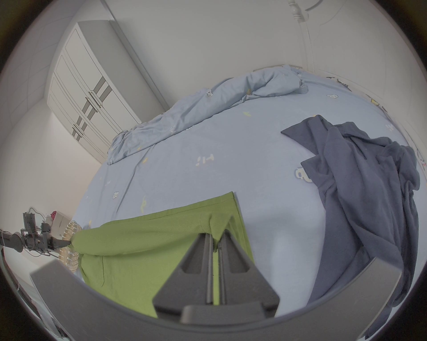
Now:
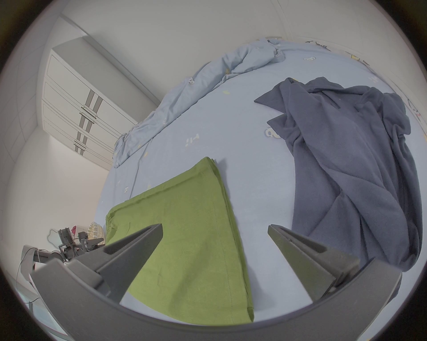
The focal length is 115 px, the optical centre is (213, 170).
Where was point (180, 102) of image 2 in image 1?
[194, 112]
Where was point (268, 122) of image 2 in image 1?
[302, 163]
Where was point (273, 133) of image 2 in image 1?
[303, 175]
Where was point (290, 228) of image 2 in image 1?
[314, 284]
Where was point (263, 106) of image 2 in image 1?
[291, 141]
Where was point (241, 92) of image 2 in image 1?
[264, 118]
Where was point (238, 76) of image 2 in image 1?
[259, 99]
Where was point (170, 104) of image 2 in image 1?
[182, 112]
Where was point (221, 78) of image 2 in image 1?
[241, 97]
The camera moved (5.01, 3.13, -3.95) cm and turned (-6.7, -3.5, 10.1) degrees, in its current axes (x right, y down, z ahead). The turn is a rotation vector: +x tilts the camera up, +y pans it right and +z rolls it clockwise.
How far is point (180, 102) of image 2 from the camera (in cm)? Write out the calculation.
In image 1: (194, 112)
Lens distortion: too large to triangulate
Estimated depth ≈ 47.2 cm
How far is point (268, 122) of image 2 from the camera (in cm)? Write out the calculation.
In image 1: (302, 163)
Lens distortion: too large to triangulate
Estimated depth ≈ 18.8 cm
